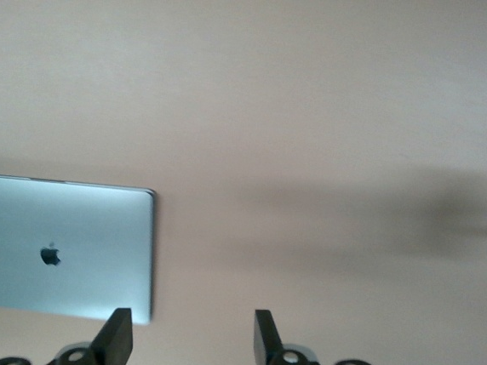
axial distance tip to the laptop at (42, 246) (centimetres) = 31.8
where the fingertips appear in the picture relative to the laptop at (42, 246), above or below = below
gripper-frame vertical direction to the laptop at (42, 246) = down
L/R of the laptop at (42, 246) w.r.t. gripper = left
